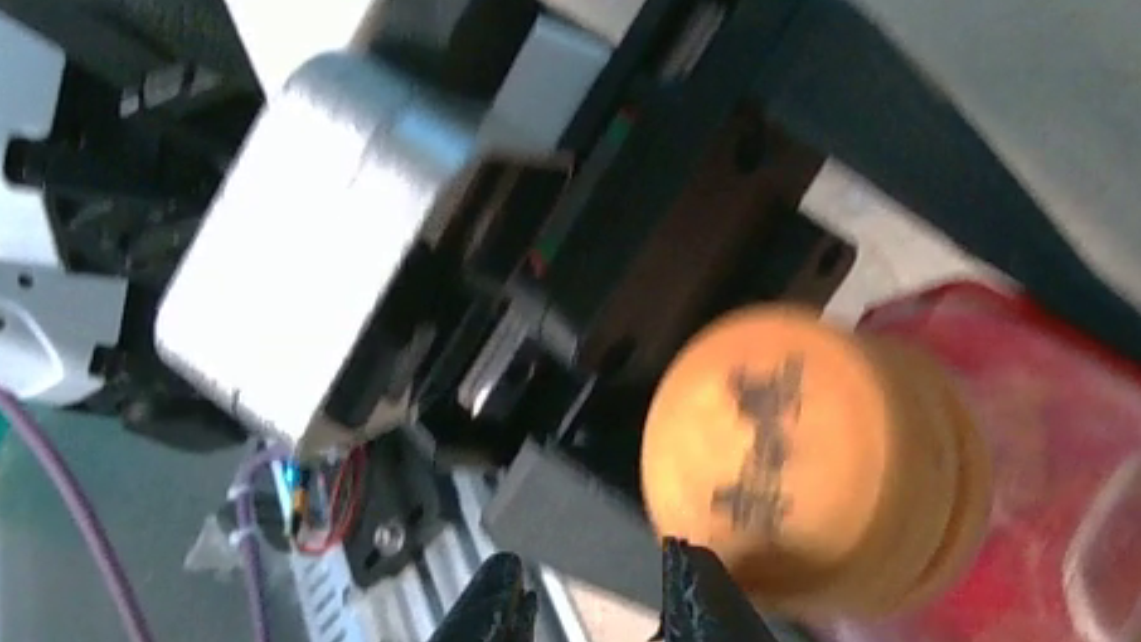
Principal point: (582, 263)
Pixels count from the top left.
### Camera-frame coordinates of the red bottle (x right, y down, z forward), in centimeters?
(5.4, 3.4, 11.3)

